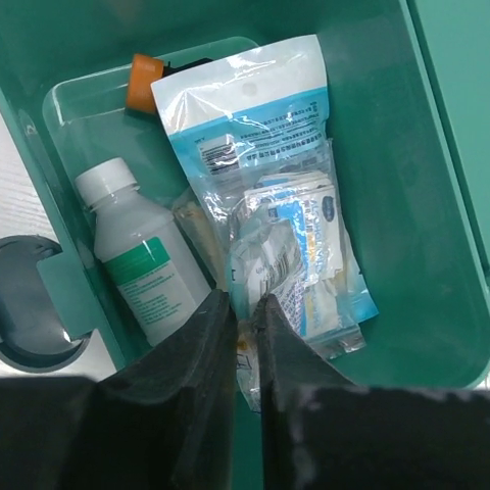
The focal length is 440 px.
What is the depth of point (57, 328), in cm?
15.5
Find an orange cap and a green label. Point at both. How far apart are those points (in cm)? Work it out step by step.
Orange cap: pixel (146, 70), depth ~ 22.8 cm
Green label: pixel (146, 255), depth ~ 22.1 cm
Difference in the image plane ~ 9.5 cm
Depth difference = 22.8 - 22.1 = 0.7 cm
Total distance = sqrt(difference in the image plane**2 + depth difference**2) = sqrt(9.5**2 + 0.7**2) = 9.5 cm
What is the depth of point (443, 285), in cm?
22.0
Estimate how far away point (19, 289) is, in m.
0.151
